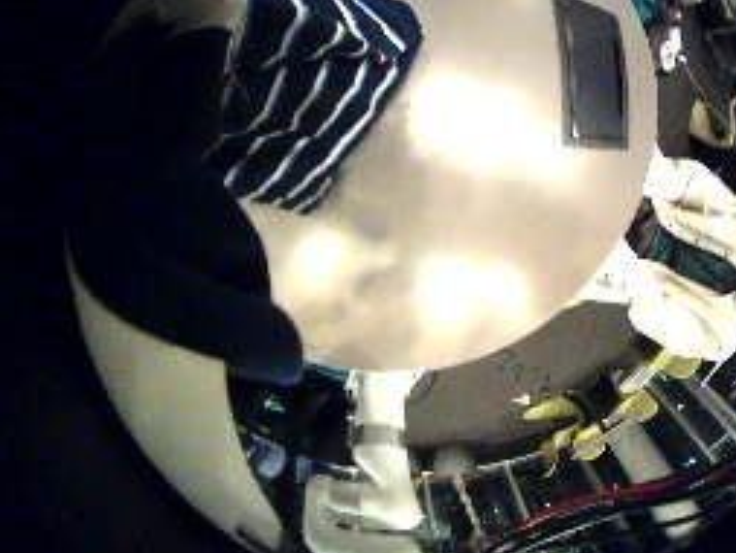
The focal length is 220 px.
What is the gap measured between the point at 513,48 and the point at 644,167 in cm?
30.0

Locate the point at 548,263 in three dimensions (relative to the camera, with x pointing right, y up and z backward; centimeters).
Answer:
(24.9, 0.3, -24.2)

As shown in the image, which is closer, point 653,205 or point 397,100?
point 397,100

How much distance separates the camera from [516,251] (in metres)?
0.242

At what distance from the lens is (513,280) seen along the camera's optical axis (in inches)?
10.48

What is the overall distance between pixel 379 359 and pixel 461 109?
0.388 meters

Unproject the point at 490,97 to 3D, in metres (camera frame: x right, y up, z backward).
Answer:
(0.117, 0.188, -0.153)

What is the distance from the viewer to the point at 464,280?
0.910 ft

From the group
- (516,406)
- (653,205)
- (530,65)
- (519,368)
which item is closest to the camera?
(530,65)

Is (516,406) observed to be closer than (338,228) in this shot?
No

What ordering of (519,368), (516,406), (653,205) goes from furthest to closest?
1. (516,406)
2. (519,368)
3. (653,205)

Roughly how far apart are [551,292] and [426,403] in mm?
1924

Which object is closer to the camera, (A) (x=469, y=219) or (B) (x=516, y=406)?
(A) (x=469, y=219)

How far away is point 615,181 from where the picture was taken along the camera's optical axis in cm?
15.3

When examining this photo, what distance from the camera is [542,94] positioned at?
131mm

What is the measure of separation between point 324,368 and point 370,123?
1.692ft

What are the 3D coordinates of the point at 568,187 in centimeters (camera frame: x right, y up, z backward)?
(25.0, 10.1, -18.0)

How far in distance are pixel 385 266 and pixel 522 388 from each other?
218.0 centimetres

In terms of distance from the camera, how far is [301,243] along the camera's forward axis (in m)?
0.291

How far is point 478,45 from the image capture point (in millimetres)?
124

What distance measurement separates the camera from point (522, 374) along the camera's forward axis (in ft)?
5.011

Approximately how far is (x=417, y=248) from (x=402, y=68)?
0.205 m

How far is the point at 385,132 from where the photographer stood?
20.2 cm
